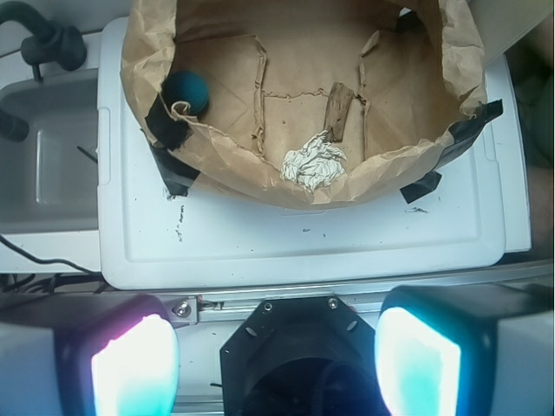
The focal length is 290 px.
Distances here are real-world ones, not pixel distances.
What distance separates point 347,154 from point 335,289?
135 millimetres

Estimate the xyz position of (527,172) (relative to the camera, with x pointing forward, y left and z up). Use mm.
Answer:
(278, -279, 42)

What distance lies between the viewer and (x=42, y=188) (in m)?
0.300

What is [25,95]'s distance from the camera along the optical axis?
30.5cm

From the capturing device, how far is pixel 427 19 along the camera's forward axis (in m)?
0.229

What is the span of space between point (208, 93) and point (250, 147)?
0.074m

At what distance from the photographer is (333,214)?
11.18 inches

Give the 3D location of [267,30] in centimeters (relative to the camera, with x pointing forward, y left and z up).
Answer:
(29.4, -0.4, 19.2)

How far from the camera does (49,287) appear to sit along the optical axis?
0.965 feet

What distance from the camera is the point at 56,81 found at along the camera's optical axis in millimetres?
304

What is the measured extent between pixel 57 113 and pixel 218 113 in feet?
0.605

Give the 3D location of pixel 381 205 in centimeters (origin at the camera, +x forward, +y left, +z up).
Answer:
(28.3, -11.8, 0.6)

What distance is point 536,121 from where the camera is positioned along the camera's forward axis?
0.914 feet

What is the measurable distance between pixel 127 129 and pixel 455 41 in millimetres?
302

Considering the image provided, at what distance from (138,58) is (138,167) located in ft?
0.425

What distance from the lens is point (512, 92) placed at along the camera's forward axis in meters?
0.282

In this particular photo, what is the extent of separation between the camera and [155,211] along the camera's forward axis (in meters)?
0.290

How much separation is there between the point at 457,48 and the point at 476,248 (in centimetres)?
19.2
